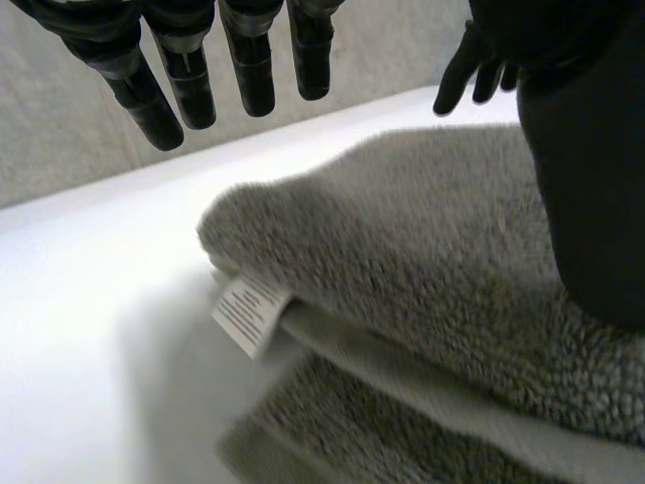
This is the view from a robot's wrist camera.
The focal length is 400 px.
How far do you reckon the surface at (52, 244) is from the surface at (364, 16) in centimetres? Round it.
69 cm

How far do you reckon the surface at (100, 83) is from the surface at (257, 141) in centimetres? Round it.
24 cm

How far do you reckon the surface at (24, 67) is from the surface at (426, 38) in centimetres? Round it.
75 cm

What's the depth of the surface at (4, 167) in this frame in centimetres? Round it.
53 cm

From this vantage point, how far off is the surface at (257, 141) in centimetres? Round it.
66 cm

